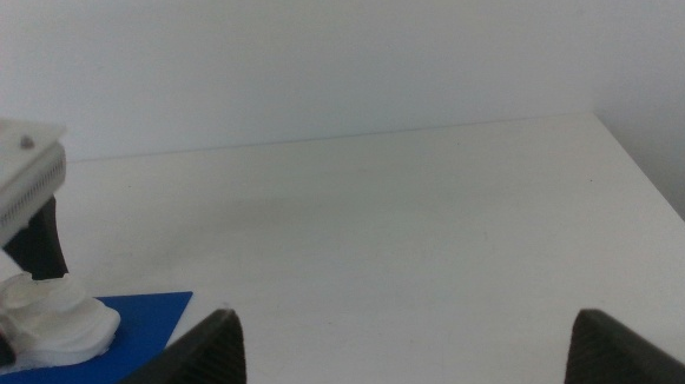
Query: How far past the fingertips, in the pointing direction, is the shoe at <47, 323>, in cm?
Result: approximately 19.6 cm
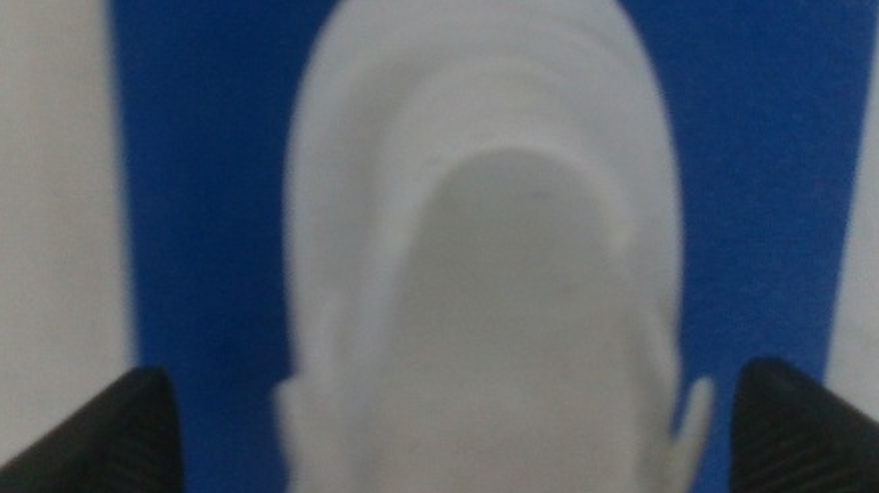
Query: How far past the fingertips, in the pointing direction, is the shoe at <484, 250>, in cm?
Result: approximately 2.1 cm
